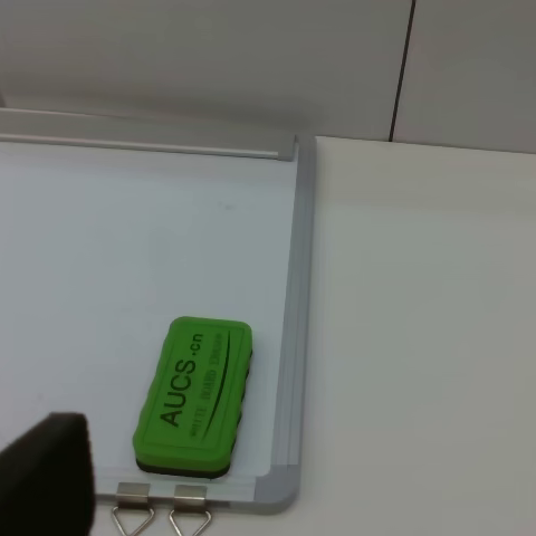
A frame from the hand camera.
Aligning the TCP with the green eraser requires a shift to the left.
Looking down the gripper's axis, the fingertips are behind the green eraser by 265 mm.
